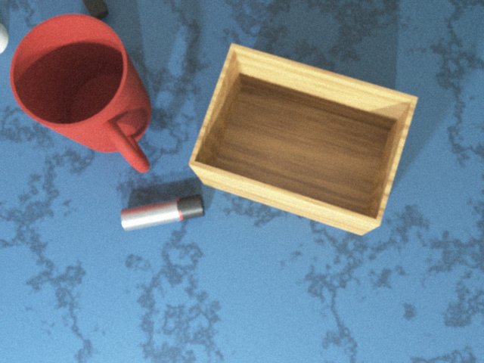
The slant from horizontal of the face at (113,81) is 0°.
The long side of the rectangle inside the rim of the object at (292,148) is 12.8 centimeters.
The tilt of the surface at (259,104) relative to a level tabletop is 0°.
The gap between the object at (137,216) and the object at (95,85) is 3.0 centimeters.
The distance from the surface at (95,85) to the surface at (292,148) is 17.7 centimeters.
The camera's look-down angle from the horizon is 79°.
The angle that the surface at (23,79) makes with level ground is 88°.
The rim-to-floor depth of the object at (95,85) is 9.4 centimeters.
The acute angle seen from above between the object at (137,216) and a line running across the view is 11°.
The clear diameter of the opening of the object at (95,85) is 7.7 centimeters.
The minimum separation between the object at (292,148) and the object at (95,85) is 3.6 centimeters.
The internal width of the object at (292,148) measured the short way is 8.5 centimeters.
